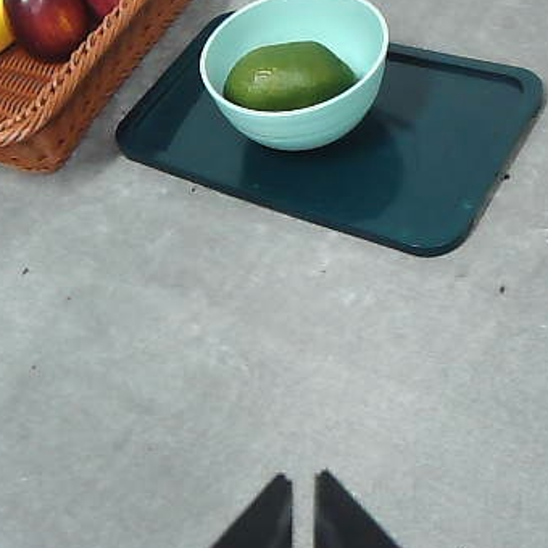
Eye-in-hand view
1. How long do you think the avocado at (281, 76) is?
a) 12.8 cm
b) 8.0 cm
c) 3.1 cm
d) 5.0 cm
b) 8.0 cm
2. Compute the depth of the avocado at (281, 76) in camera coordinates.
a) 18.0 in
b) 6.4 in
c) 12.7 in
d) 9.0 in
a) 18.0 in
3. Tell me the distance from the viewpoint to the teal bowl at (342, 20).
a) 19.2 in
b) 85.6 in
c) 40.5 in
a) 19.2 in
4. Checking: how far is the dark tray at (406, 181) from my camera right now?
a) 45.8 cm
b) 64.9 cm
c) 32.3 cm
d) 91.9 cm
a) 45.8 cm
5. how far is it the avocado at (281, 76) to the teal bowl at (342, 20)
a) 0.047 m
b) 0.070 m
b) 0.070 m
